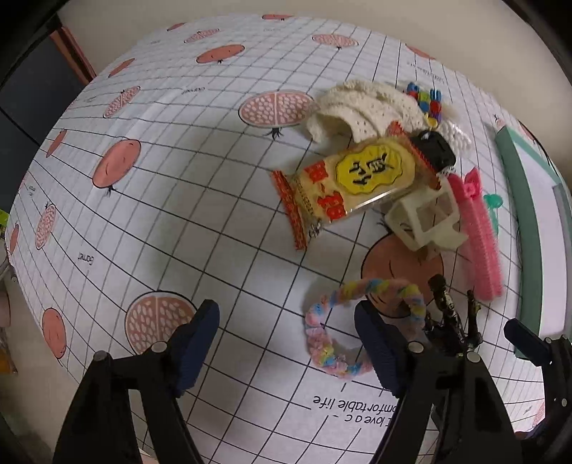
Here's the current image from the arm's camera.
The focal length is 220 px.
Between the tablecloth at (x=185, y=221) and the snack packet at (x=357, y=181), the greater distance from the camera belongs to the tablecloth.
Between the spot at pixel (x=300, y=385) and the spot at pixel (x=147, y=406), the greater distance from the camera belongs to the spot at pixel (x=300, y=385).
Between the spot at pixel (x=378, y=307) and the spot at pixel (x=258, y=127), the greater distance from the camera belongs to the spot at pixel (x=258, y=127).
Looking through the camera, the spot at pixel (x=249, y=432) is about 4in away.
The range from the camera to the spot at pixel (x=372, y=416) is 4in.
